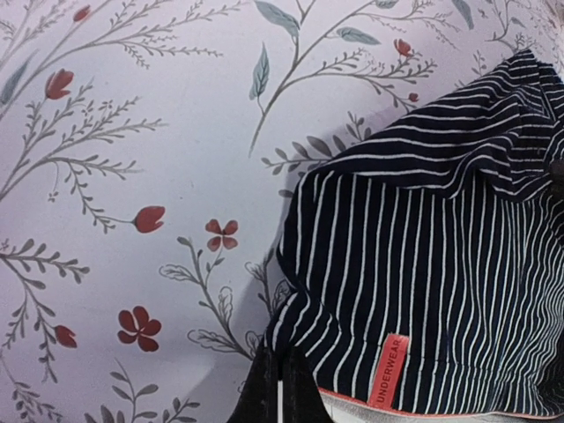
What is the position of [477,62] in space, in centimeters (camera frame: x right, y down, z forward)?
(12.4, -9.1, 14.5)

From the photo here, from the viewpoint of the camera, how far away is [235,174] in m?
0.106

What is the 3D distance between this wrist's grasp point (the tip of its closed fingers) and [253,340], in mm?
12

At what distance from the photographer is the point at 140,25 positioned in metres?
0.107

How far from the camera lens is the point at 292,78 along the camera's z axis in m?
0.116

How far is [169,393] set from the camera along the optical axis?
9.0 centimetres

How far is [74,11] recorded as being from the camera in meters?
0.102

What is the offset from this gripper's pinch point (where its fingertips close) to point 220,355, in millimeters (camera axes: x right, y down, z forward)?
(-21, 0, 2)

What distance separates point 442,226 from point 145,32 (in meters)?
0.151

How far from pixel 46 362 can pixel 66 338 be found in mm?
16

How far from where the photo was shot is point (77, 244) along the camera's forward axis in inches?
3.59

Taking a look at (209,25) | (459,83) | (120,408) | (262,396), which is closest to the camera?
(262,396)

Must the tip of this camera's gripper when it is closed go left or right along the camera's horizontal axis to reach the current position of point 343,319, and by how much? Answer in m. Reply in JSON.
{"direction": "right", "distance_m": 0.023}

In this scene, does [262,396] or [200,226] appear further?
[200,226]

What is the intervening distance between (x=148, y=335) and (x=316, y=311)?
0.060m

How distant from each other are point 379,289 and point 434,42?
0.139 m

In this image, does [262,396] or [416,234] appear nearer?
[262,396]

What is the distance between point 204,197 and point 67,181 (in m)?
0.055

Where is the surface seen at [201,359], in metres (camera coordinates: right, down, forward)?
(-0.027, 0.053, 0.094)

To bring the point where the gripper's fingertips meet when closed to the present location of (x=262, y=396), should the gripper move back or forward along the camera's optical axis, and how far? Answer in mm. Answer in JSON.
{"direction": "back", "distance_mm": 30}

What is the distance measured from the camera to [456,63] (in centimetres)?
14.0

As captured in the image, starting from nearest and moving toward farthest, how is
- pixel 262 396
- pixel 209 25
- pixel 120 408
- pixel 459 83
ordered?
pixel 262 396
pixel 120 408
pixel 209 25
pixel 459 83

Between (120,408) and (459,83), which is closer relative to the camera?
(120,408)

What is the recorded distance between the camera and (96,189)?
0.095 meters

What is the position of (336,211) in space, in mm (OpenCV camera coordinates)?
(20, 2, 106)

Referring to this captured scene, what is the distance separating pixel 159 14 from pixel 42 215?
0.099 metres

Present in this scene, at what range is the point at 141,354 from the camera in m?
0.090
